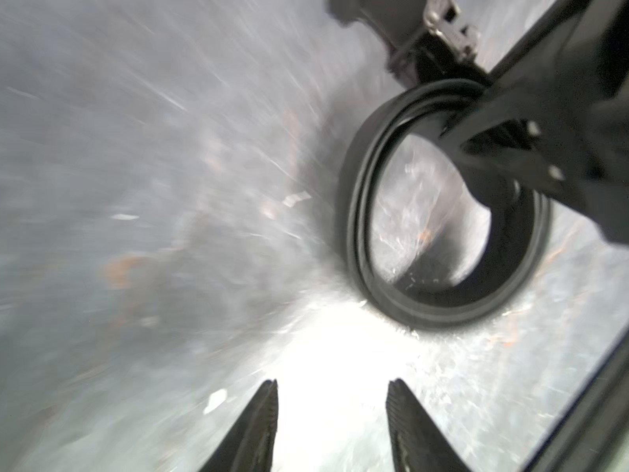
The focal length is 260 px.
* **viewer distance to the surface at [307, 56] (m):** 0.173
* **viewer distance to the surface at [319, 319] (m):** 0.166
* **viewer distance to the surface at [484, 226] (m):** 0.191
